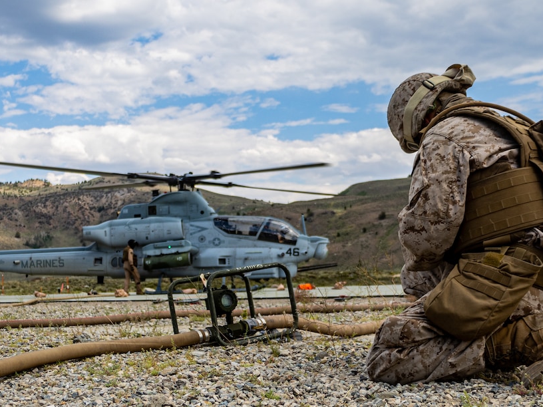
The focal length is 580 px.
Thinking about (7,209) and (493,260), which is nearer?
(493,260)

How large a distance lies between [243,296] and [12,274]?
37550mm

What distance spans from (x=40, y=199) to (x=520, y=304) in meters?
45.3

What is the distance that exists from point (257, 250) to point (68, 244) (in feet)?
81.9

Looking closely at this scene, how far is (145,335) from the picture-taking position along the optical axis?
6106 millimetres

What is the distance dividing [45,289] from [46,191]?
3367 cm

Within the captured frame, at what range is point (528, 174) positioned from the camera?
347 centimetres

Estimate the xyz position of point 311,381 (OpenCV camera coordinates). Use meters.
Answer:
(0.26, 1.18, 3.81)

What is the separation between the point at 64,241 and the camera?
37360mm

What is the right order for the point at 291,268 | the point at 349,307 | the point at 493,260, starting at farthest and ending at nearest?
the point at 291,268 > the point at 349,307 > the point at 493,260

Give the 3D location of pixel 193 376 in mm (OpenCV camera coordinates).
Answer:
(-531, 1188, 3951)

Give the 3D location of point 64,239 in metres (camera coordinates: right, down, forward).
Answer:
(-13.70, 2.35, 38.14)

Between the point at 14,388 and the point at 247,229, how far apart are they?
11558 millimetres

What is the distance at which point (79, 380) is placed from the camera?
4.00m

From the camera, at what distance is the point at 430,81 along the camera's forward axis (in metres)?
4.04

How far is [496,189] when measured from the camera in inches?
137

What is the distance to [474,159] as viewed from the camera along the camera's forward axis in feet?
11.4

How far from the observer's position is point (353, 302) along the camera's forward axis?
925cm

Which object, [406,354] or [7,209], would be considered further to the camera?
[7,209]

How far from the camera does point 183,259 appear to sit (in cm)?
1504

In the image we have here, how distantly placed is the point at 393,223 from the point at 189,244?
27090mm

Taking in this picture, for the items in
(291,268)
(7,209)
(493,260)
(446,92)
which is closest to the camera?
(493,260)

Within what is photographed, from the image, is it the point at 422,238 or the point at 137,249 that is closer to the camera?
the point at 422,238
